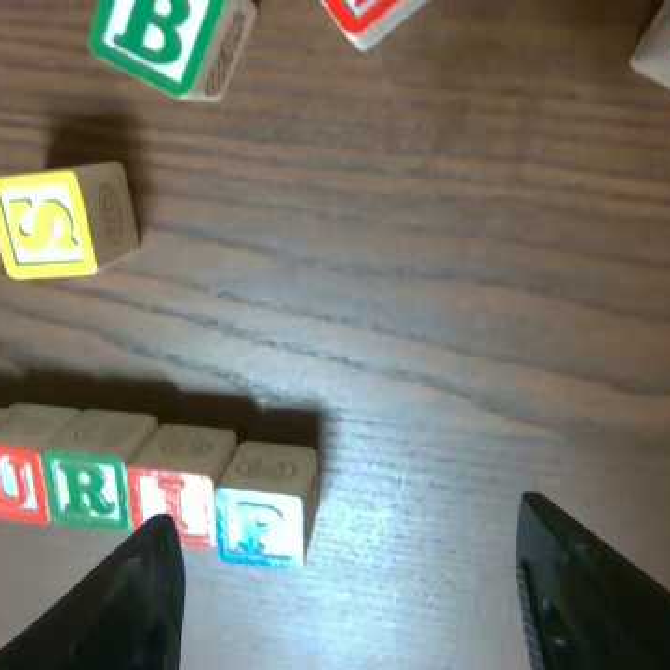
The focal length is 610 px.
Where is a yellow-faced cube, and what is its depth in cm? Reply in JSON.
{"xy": [62, 211], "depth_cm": 17.2}
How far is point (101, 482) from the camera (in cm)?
20.4
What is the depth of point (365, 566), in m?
0.24
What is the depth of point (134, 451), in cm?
20.8
